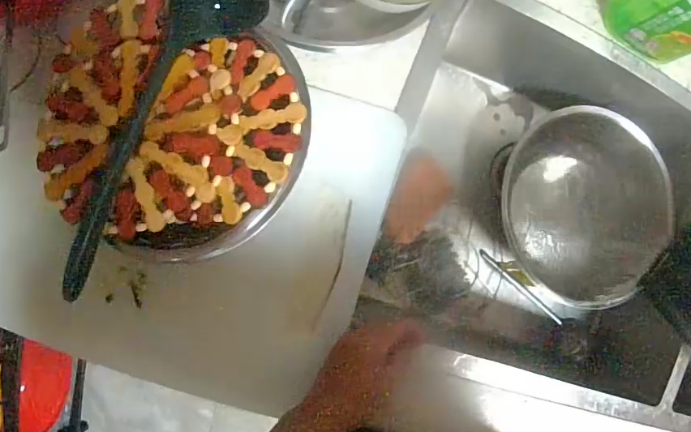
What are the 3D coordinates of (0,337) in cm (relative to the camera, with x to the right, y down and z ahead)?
(-69.0, 19.6, 78.5)

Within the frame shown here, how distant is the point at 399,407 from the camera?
43.9cm

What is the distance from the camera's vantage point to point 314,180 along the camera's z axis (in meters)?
0.49

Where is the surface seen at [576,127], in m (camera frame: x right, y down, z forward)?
(0.315, -0.134, 0.636)

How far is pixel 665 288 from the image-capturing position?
429 millimetres

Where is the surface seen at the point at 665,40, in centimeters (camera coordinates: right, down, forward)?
(33.6, -21.1, 44.2)

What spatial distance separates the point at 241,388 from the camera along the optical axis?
0.44m

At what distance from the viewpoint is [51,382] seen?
39.83 inches

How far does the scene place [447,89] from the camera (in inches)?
26.30

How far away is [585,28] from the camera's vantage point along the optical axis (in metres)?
0.50

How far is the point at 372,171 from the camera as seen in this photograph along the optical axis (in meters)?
0.48

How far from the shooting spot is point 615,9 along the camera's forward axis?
0.47 m
